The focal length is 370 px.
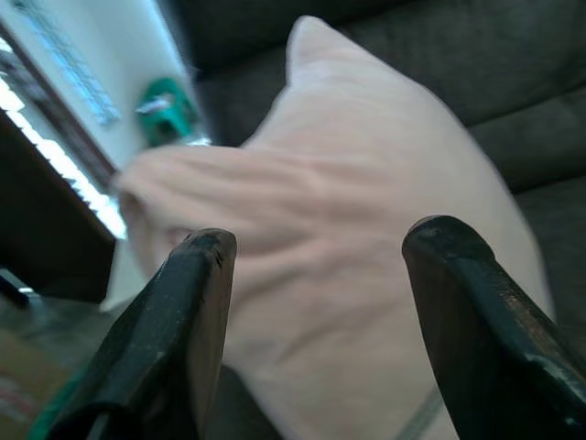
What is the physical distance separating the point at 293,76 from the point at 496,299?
0.37 meters

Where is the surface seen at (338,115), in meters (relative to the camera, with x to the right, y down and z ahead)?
(0.032, -0.078, 0.285)

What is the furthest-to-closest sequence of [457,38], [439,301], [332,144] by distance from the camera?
[457,38] > [332,144] > [439,301]

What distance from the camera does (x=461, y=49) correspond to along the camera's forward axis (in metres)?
0.52

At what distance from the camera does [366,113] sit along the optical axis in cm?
29.0

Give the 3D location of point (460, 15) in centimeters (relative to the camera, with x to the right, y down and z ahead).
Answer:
(22.9, -28.1, 51.5)

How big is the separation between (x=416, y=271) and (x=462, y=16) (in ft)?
1.80

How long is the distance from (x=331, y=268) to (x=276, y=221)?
39 millimetres

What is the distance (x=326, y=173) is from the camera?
223mm

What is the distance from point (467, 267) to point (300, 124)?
9.07 inches

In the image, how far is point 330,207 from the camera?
0.21 meters

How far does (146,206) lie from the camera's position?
205 millimetres

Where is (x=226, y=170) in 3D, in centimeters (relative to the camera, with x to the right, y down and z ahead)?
(-4.0, -2.6, 21.2)

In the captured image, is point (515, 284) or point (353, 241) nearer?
point (515, 284)

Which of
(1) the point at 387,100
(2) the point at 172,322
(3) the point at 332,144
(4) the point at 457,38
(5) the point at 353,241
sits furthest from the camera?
(4) the point at 457,38

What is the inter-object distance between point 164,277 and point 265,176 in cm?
14.6

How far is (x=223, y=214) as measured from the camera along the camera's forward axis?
0.20m

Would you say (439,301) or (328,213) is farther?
(328,213)

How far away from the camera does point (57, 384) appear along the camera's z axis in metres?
0.92

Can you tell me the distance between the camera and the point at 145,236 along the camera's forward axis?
0.21 meters

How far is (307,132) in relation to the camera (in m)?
0.27

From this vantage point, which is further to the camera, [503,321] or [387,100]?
[387,100]

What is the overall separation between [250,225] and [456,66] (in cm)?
46.6
